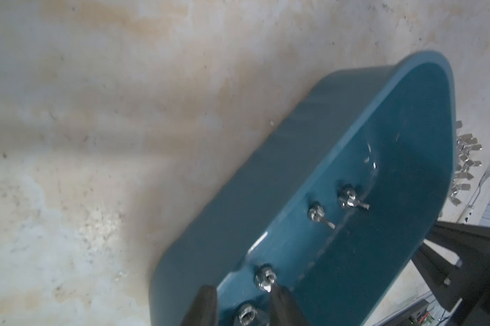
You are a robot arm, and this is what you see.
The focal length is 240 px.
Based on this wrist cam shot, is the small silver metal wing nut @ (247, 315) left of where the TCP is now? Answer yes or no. no
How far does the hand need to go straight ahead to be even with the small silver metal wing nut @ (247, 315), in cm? 6.7 cm or so.
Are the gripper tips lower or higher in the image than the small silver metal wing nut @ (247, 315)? In the image, the gripper tips appear higher than the small silver metal wing nut @ (247, 315).
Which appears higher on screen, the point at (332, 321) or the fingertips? The fingertips are higher in the frame.
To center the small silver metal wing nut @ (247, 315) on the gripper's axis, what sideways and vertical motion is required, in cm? It's 1.1 cm right and 12.9 cm down.
